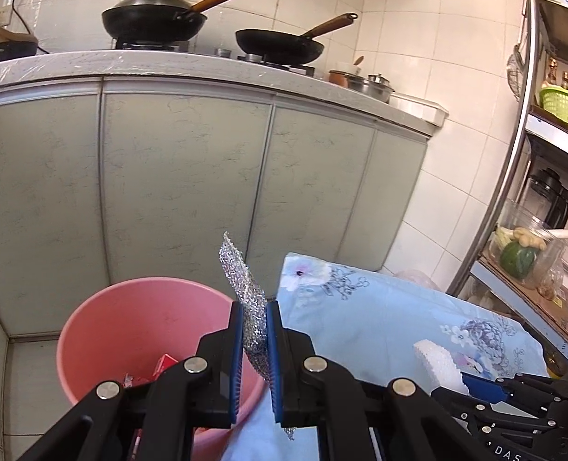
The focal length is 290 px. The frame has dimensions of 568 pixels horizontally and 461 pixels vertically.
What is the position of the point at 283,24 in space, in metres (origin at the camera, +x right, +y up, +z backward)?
(0.021, 0.947, -1.066)

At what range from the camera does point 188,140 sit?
58.4 centimetres

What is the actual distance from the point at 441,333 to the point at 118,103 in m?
0.715

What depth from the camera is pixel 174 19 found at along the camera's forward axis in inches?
21.88

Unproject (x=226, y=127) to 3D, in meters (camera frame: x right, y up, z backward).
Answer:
(-0.127, 0.237, -0.619)

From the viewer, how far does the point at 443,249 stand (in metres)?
1.088

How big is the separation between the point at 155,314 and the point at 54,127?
42.6 cm

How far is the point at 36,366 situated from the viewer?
50.5 cm

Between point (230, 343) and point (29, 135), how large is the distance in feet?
1.979

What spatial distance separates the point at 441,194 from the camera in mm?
1074

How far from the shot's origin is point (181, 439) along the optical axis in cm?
4.4

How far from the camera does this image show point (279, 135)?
702mm

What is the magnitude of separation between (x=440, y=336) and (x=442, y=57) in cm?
115.8

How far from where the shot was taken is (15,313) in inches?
19.36

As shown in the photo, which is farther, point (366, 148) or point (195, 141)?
point (366, 148)

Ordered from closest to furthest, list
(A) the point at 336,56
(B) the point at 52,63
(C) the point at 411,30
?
(B) the point at 52,63, (C) the point at 411,30, (A) the point at 336,56

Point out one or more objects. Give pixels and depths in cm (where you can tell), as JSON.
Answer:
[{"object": "foam", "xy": [434, 360], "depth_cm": 20.1}, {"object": "metal shelf rack", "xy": [513, 184]}, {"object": "red packet", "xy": [165, 364]}, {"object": "pink bin", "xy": [118, 318], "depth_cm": 31.4}, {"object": "silver mesh scouring cloth", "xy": [245, 295]}]

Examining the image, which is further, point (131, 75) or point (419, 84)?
point (419, 84)
